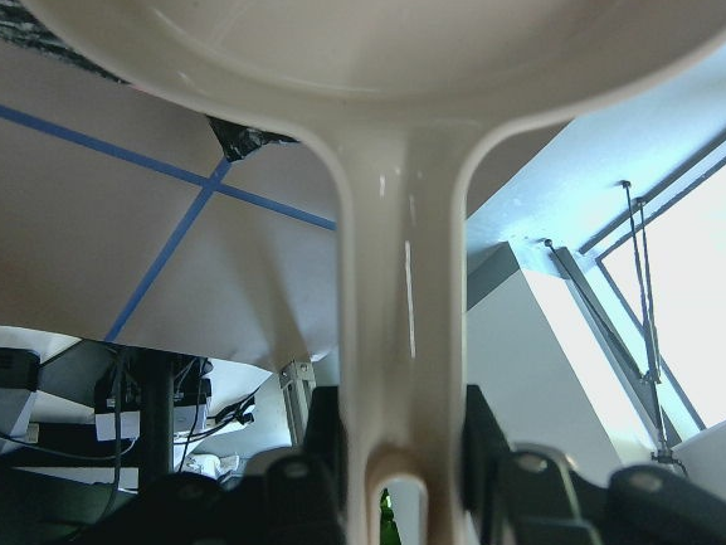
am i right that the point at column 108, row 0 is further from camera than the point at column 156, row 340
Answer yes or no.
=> no
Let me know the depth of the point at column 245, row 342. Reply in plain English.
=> In camera coordinates, the point at column 245, row 342 has a depth of 25.5 inches.
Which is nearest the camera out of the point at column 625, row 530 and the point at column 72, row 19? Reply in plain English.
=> Depth-wise, of the point at column 625, row 530 and the point at column 72, row 19, the nearer is the point at column 625, row 530.
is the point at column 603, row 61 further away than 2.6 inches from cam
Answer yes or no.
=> yes
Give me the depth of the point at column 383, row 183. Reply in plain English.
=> The camera is separated from the point at column 383, row 183 by 5.6 inches.
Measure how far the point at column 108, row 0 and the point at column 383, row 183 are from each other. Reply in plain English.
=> The distance from the point at column 108, row 0 to the point at column 383, row 183 is 3.5 inches.
